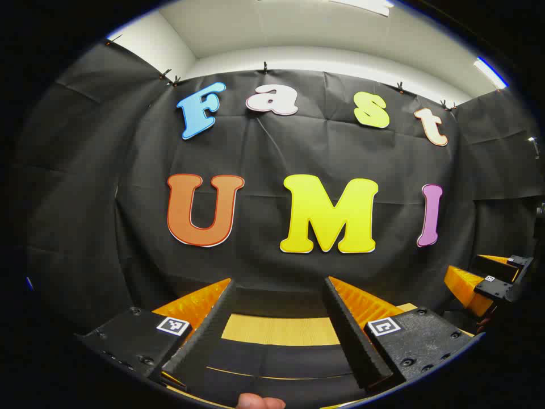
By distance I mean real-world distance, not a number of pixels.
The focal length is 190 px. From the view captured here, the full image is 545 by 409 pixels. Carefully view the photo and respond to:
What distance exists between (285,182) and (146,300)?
854mm

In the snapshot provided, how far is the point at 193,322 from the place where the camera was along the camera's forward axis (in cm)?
7.2

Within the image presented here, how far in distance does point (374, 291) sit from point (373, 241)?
221 millimetres

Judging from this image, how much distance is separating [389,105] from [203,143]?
0.836m

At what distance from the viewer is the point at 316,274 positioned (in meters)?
0.565

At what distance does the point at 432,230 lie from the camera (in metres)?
0.484

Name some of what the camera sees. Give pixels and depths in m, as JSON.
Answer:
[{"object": "tan table", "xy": [280, 330], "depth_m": 0.483}, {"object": "black cloth wall", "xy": [286, 153], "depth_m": 0.591}]

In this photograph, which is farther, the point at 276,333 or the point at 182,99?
the point at 182,99

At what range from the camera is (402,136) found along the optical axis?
22.29 inches

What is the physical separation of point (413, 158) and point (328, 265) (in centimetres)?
58.0

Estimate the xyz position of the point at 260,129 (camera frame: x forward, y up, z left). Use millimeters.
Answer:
(600, 303, 45)

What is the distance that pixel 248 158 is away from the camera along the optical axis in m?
0.595

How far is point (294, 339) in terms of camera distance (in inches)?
16.88

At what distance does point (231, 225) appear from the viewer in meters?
0.578

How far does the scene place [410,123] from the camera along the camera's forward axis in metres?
0.563

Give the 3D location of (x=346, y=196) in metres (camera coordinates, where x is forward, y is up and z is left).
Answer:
(0.573, 0.030, -0.246)
